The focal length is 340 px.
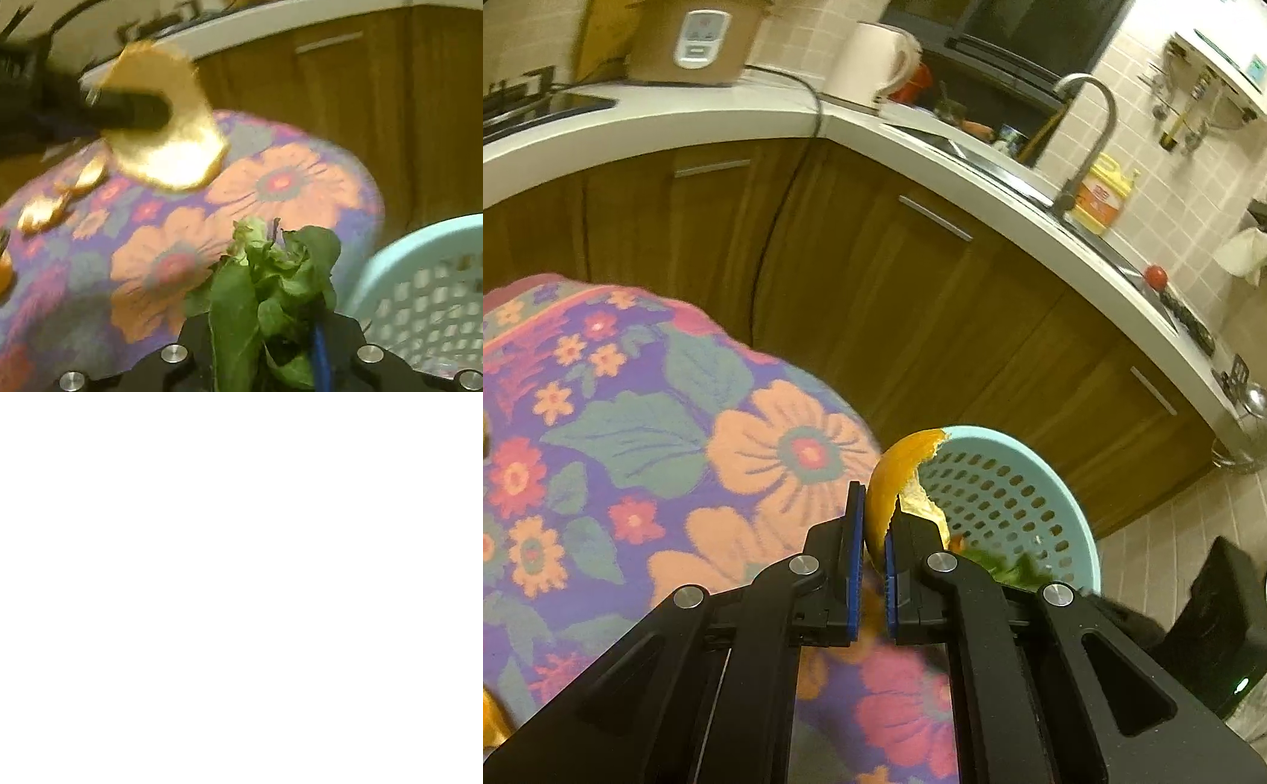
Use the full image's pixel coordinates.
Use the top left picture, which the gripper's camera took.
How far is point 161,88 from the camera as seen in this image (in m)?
0.146

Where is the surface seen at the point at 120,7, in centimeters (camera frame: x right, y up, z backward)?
(-40.5, 61.6, -92.9)

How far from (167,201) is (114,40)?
0.951 meters

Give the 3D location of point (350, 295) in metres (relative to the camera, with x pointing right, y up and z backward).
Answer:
(0.062, -0.058, -0.181)

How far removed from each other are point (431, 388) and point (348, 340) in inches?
1.04

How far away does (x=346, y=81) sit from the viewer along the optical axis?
2.032 feet

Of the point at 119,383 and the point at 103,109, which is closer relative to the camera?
the point at 119,383

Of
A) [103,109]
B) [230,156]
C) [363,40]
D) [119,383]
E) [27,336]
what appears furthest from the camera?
[363,40]

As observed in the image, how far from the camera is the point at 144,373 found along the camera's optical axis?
0.228 ft

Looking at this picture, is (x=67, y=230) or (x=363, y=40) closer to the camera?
(x=67, y=230)

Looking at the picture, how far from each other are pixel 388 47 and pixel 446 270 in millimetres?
533

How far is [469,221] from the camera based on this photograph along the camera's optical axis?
211 mm

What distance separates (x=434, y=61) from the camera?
60.2 cm

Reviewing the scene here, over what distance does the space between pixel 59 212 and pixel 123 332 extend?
0.673 feet

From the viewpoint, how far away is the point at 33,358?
0.567 ft

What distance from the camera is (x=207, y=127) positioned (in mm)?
146

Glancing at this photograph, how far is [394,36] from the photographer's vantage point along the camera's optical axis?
0.580m
